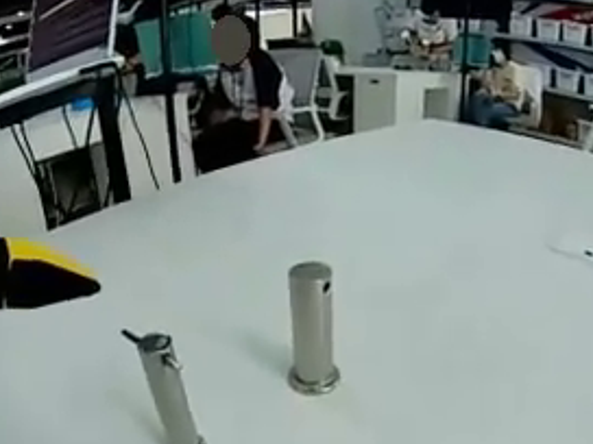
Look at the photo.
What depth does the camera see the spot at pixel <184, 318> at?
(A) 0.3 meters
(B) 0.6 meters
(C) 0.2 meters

A

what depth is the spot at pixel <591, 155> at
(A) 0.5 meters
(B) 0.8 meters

B

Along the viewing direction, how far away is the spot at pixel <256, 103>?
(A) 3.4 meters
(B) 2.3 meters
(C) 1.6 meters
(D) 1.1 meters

B

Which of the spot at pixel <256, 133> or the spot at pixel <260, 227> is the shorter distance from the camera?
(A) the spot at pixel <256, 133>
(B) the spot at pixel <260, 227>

B

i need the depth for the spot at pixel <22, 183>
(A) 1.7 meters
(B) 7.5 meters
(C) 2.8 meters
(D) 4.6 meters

A

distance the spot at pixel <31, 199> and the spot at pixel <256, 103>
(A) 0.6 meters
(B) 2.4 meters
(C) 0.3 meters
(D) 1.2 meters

D

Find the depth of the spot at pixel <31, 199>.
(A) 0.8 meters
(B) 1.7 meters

B

